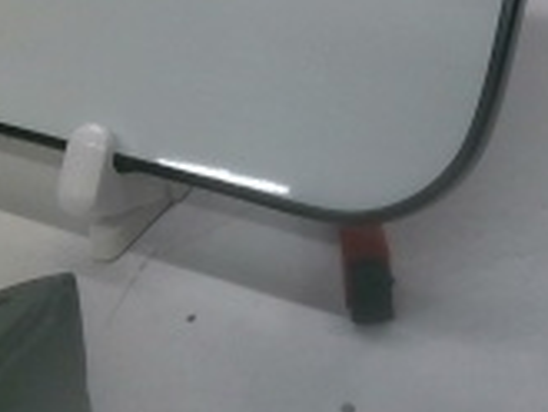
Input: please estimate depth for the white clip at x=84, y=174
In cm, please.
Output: 17.6 centimeters
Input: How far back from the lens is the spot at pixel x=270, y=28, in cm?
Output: 16.2 centimeters
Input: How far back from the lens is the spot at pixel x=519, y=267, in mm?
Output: 176 millimeters
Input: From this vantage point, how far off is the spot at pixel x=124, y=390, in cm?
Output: 16.2 centimeters
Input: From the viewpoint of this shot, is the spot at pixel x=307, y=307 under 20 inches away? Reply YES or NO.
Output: YES
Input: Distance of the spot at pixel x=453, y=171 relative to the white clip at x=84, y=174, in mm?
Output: 87 millimeters
